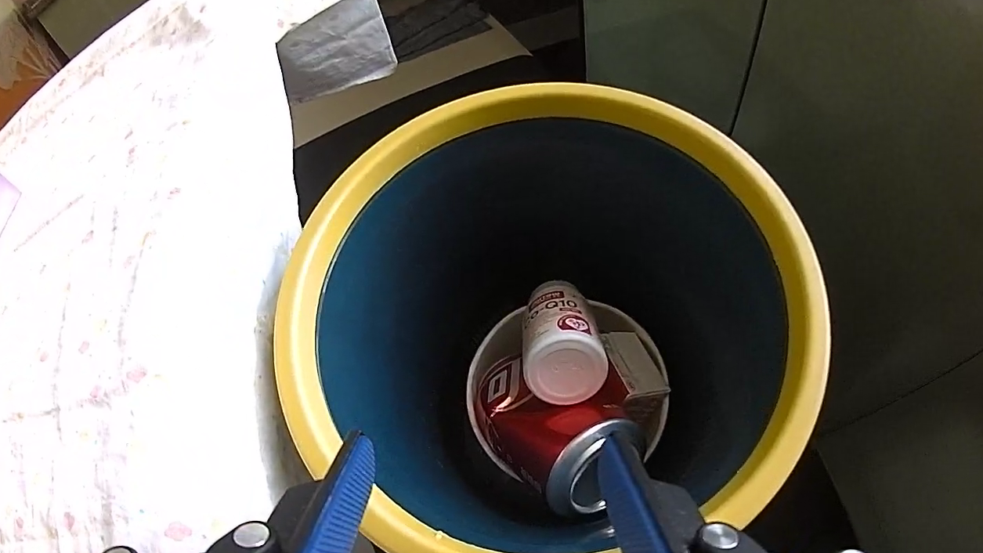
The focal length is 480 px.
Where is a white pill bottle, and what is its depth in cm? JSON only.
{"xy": [562, 347], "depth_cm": 25.2}
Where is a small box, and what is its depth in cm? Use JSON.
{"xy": [635, 370], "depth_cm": 29.0}
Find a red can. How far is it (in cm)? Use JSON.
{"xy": [553, 437], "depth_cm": 24.6}
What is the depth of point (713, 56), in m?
0.500
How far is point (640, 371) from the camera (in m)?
0.291
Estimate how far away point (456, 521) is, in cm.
18.9
